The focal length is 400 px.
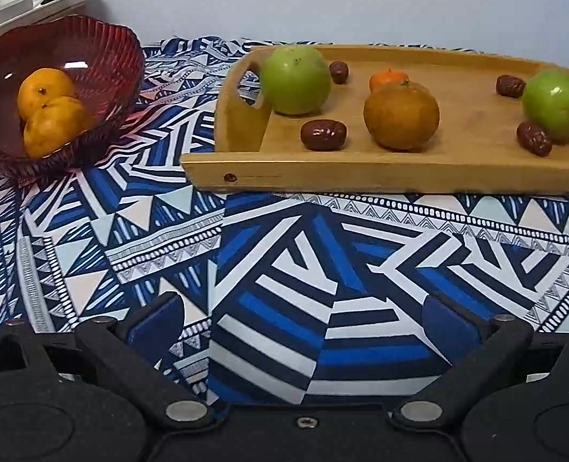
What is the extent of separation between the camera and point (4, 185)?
1.090 ft

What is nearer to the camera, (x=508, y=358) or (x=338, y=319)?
(x=508, y=358)

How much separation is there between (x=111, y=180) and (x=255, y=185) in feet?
0.414

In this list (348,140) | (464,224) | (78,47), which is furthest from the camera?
(78,47)

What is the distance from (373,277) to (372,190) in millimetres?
65

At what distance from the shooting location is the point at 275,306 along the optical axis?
197 millimetres

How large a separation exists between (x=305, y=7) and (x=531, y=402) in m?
0.650

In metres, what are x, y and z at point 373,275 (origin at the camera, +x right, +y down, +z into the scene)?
(0.046, 0.023, 0.203)

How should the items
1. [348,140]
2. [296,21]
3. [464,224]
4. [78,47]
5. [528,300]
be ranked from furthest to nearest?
[296,21], [78,47], [348,140], [464,224], [528,300]

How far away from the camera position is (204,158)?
0.788 feet

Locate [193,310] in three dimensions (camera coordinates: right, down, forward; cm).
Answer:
(-4.6, 4.1, 19.8)

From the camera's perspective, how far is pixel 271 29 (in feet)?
1.991

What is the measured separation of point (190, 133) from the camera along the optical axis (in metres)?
0.335

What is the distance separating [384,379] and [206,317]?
0.295 ft

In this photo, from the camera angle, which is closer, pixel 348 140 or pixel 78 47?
pixel 348 140

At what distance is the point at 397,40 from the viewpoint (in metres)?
0.595

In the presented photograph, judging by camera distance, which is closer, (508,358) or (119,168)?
(508,358)

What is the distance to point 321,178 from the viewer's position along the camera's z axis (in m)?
0.240

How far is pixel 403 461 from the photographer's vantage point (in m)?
0.051

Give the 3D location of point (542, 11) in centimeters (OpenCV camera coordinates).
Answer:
(45.1, -37.7, 51.3)

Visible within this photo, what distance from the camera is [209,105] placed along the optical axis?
0.376 m

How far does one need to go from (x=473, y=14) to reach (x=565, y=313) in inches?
22.70

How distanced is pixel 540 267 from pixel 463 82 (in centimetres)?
24.9
